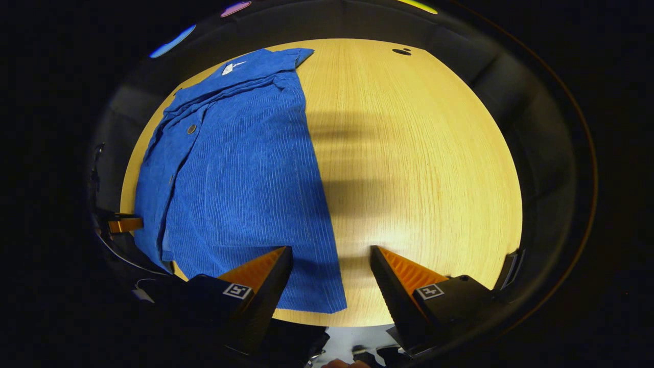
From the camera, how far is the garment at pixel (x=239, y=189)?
15.8 centimetres

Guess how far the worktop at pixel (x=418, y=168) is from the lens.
15.4 centimetres

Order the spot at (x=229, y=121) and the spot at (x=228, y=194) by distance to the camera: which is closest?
the spot at (x=228, y=194)

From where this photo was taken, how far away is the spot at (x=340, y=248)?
14.0 centimetres

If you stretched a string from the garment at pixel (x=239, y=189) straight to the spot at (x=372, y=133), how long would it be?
16.3 centimetres

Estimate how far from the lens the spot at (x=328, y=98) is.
19.8 centimetres

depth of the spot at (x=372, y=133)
17.2 centimetres

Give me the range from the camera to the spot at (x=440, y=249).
12.8 centimetres

